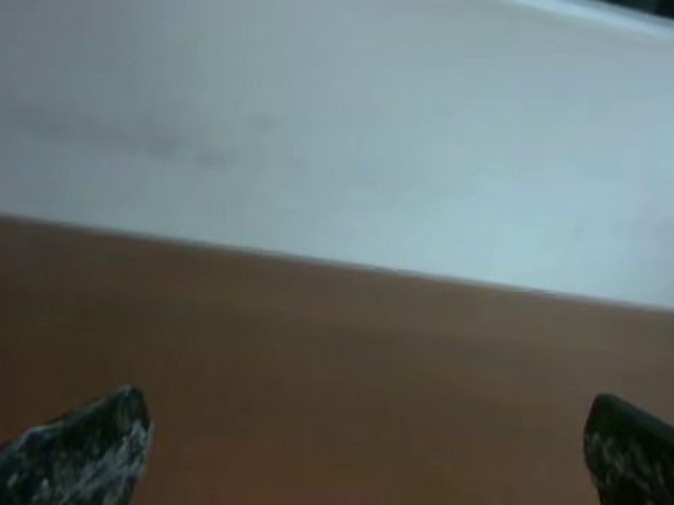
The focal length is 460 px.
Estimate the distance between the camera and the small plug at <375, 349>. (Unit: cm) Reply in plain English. This image doesn't seem to have a small plug in it.
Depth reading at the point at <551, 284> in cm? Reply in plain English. 67 centimetres from the camera.
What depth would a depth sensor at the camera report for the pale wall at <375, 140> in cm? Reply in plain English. The camera is 58 centimetres from the pale wall at <375, 140>.
